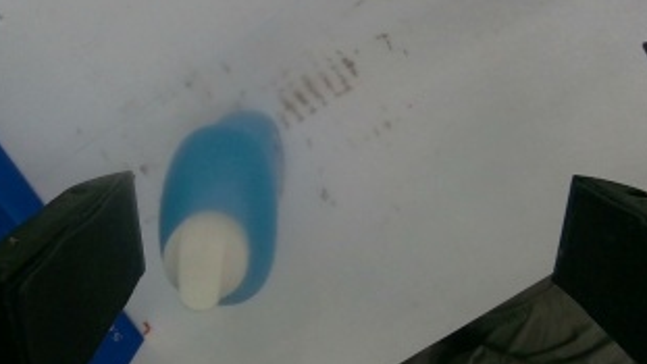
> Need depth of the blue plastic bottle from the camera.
189 mm
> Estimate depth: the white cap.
172 mm
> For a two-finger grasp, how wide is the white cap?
33 mm
